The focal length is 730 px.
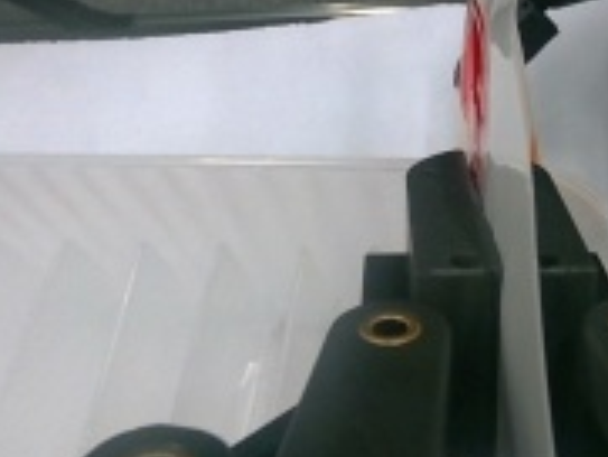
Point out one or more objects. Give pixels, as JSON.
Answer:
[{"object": "white packet", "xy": [515, 85]}]

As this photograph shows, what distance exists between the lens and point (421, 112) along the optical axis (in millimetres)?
317

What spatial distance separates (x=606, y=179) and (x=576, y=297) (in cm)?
21.4

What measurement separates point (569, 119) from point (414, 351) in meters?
0.247

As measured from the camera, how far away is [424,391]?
6.7cm

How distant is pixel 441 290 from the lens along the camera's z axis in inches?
3.29

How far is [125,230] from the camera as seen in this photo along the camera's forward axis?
24.4 cm

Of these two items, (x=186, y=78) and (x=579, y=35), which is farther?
(x=186, y=78)

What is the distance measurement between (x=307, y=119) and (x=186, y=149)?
0.183 ft

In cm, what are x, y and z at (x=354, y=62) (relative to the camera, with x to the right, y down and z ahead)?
(2.5, -7.7, 34.0)

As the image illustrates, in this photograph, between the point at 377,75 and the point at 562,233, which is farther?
the point at 377,75

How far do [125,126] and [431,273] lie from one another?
29.4cm

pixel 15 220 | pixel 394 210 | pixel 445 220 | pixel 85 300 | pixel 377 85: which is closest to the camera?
pixel 445 220

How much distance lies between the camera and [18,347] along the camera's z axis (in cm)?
27.8

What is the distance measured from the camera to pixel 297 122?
0.332 m

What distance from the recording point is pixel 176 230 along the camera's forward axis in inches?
9.37

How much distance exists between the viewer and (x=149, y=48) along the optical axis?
0.379 metres

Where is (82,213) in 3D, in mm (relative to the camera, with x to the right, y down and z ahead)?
(-68, -5, 244)
